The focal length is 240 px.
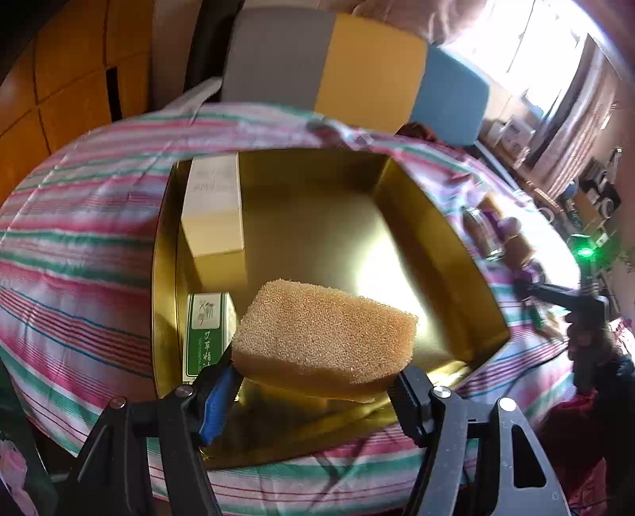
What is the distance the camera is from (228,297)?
16.4 centimetres

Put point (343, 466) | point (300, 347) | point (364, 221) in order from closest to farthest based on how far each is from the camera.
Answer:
point (300, 347) < point (343, 466) < point (364, 221)

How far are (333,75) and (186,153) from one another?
71.4 cm

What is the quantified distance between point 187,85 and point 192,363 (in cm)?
113.3

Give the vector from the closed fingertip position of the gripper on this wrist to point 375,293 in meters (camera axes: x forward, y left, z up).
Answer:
(0.095, -0.060, 0.019)

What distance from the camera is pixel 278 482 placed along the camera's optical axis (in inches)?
4.86

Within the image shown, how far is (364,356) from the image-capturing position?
0.290 feet

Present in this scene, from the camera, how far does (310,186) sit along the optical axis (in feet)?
0.972

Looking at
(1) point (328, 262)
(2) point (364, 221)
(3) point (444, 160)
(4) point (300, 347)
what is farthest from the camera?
(3) point (444, 160)

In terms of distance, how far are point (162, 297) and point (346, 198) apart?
0.239m

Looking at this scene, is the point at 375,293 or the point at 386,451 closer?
the point at 386,451

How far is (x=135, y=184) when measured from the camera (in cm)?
25.4

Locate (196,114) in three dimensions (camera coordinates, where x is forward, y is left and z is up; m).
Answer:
(0.356, 0.225, 0.315)

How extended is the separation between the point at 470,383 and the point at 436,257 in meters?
0.145

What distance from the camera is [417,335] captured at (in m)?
0.209

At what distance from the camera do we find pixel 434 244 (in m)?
0.253

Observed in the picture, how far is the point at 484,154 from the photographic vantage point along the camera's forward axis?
784 millimetres

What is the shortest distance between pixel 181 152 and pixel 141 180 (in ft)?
0.266

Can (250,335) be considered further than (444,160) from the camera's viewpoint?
No

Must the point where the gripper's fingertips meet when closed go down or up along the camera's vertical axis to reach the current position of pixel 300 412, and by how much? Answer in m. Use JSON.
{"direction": "down", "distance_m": 0.063}

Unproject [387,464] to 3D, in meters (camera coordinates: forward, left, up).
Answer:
(0.139, -0.057, -0.142)

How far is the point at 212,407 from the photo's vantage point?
7.0cm

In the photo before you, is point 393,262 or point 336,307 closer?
point 336,307

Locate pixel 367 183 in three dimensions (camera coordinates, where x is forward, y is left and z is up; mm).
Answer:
(320, -78, 132)

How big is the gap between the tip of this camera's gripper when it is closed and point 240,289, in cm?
9.8

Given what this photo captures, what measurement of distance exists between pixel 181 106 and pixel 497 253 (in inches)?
30.38

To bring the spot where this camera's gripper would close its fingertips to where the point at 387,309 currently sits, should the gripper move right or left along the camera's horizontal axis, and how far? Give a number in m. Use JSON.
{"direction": "right", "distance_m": 0.032}
